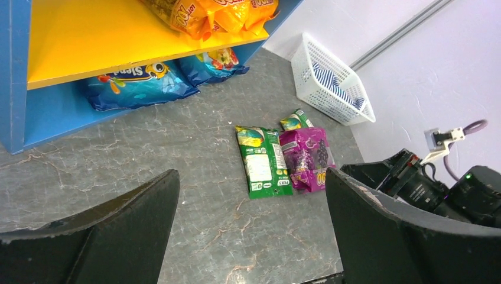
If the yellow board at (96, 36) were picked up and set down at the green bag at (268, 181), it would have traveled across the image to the right.
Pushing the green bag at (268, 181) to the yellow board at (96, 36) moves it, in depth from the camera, closer
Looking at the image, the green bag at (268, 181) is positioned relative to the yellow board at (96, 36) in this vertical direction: down.
